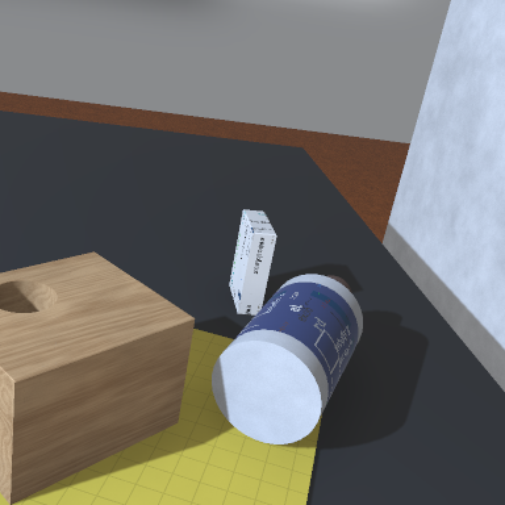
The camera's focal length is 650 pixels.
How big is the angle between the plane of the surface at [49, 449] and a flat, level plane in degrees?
90
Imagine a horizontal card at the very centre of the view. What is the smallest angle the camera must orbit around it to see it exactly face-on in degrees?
67
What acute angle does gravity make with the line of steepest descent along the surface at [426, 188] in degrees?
0
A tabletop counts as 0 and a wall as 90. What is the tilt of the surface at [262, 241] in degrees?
89
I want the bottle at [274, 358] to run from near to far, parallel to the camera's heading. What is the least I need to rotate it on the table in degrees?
17
